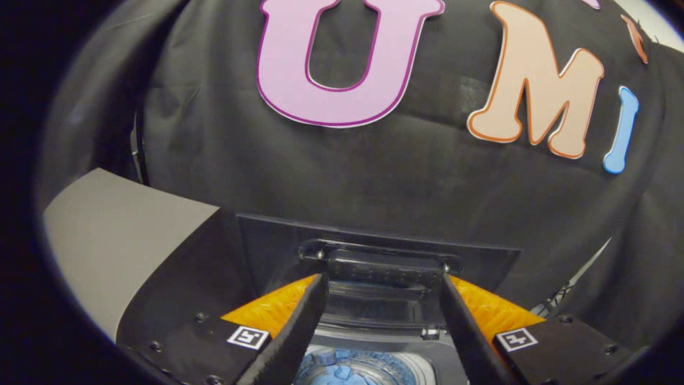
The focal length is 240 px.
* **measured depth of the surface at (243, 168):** 18.7 in
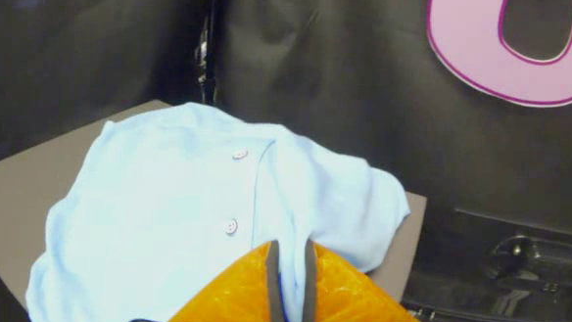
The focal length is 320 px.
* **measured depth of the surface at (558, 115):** 13.4 in
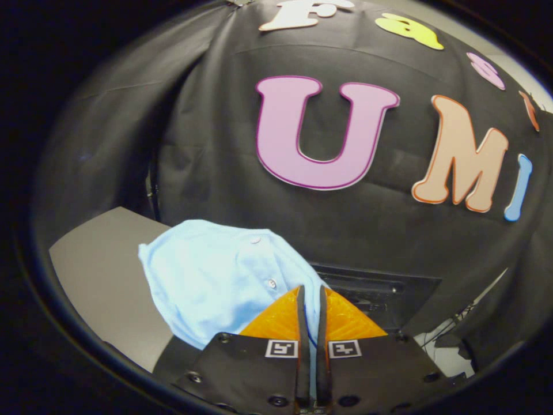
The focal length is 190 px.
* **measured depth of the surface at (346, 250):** 19.2 in
